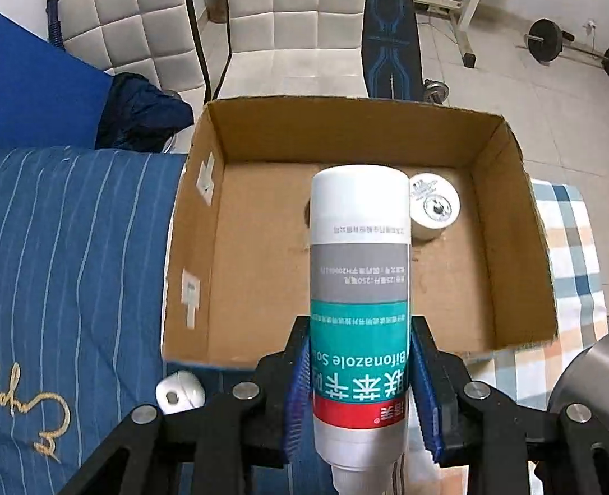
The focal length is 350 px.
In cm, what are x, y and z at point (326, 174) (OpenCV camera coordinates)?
(0.6, -2.1, 9.9)

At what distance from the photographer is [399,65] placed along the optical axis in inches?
49.10

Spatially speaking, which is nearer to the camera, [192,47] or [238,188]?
[238,188]

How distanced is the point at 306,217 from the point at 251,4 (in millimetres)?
751

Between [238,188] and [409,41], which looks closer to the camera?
[238,188]

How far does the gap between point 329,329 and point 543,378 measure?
1.256 ft

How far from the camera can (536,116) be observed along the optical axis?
137.3cm

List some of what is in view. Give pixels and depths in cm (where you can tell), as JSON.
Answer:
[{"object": "white bottle", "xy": [360, 303], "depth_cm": 9.4}, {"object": "blue striped cloth", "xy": [47, 247]}]

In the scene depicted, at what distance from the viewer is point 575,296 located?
1.160ft

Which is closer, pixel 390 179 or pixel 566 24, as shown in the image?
pixel 390 179

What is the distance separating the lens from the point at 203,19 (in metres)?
1.526

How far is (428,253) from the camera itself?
37.8 centimetres

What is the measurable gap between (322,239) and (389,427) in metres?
0.063

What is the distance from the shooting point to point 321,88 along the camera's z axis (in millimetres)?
866

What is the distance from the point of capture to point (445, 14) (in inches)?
63.90

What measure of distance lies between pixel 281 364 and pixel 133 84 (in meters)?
0.932

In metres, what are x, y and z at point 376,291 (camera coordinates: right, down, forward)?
(0.020, 0.012, 0.094)

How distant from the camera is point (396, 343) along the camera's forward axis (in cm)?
9.7
